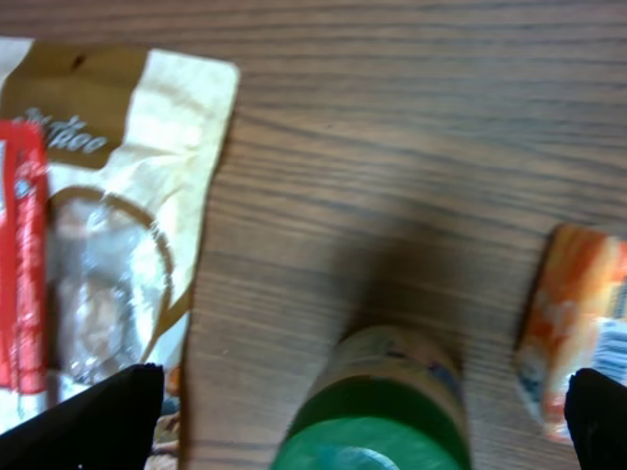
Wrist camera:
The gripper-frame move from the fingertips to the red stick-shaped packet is 162 mm left, 27 mm up and 113 mm forward.
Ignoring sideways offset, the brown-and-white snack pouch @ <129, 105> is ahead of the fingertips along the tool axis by 128 mm.
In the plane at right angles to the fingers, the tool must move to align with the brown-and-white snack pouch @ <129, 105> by 110 mm left and 44 mm up.
